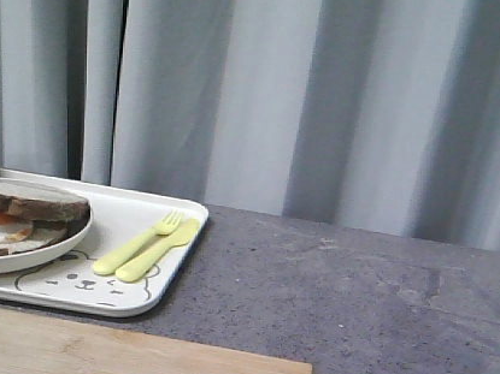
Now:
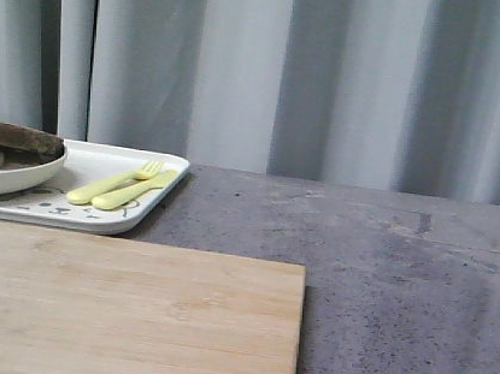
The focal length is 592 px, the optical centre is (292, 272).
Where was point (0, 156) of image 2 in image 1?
[29, 225]
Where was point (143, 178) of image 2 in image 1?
[164, 234]
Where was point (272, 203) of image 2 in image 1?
[286, 260]
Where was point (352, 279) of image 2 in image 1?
[357, 369]
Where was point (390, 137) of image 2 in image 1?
[405, 183]
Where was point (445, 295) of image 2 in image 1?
out of view
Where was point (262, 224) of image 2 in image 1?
[275, 291]
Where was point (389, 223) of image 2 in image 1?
[398, 284]
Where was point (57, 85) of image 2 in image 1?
[82, 124]
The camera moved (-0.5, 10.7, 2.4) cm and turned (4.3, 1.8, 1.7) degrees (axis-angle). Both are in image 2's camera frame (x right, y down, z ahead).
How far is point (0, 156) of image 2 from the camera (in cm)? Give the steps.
Match in image 1: (29, 225)
Lens distortion: small
With the camera's turn undone = (29, 225) rotated by (-4.3, -1.8, -1.7) degrees = (7, 277)
Disparity in y = 277 - 156 = 121 px
Pixels from centre = 277 - 272 = 5 px
Depth = (focal length * move down - pixels from centre * move ahead) / disparity = (592 * 10.7 - 5 * 2.4) / 121 = (6334.4 - 12) / 121 = 6322.4 / 121 = 52.3 cm
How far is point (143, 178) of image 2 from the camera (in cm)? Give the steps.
Match in image 1: (164, 234)
Lens distortion: small
With the camera's turn undone = (164, 234) rotated by (-4.3, -1.8, -1.7) degrees = (144, 282)
Disparity in y = 282 - 178 = 104 px
Pixels from centre = 282 - 272 = 10 px
Depth = (focal length * move down - pixels from centre * move ahead) / disparity = (592 * 10.7 - 10 * 2.4) / 104 = (6334.4 - 24) / 104 = 6310.4 / 104 = 60.7 cm
